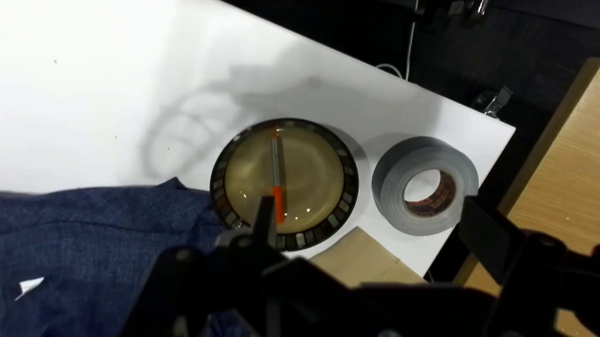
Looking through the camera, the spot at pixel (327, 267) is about 59 centimetres away.
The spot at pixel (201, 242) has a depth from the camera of 51 centimetres.
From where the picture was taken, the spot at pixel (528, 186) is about 48 centimetres away.
